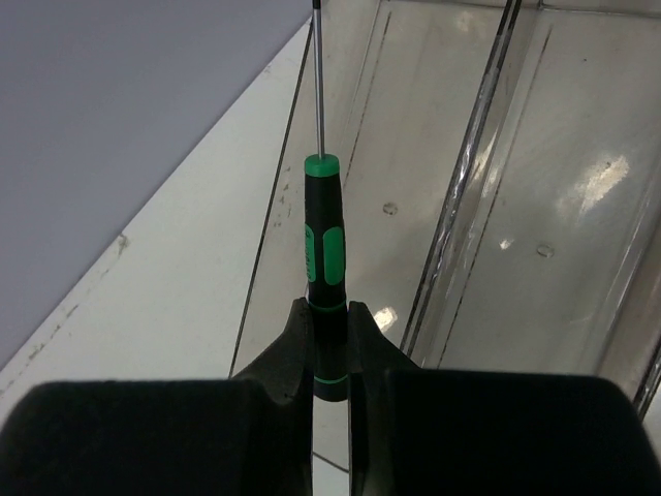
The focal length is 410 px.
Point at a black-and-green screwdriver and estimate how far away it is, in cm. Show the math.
Pixel: (324, 221)
Edge pixels: (305, 201), (341, 199)
Span in pixels = √((341 − 305)² + (201 − 199)²) = 36 px
Real span ≈ 1.1 cm
Distance from the camera = focal length × real span ÷ span in pixels = 410 × 1.1 ÷ 36 = 12.5 cm
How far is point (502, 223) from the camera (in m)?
0.203
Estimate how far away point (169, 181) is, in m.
0.293
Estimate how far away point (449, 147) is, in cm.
21.1
